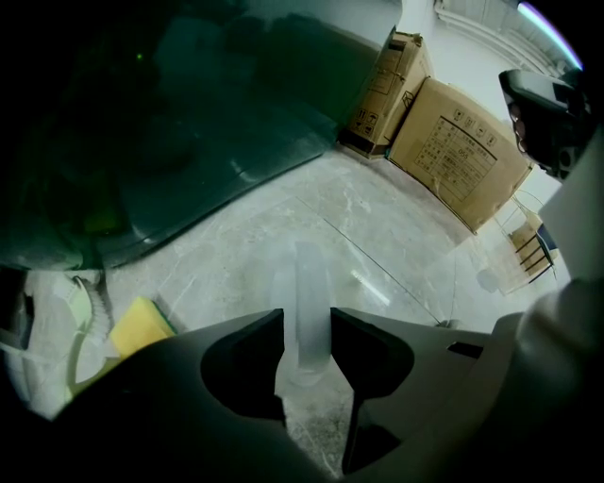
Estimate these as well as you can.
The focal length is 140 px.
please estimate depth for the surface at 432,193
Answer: 50.7 cm
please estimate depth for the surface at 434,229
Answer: 33.0 cm
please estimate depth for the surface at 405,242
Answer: 26.8 cm
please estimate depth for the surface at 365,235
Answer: 25.6 cm
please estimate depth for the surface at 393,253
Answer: 24.4 cm
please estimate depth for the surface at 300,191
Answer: 29.6 cm
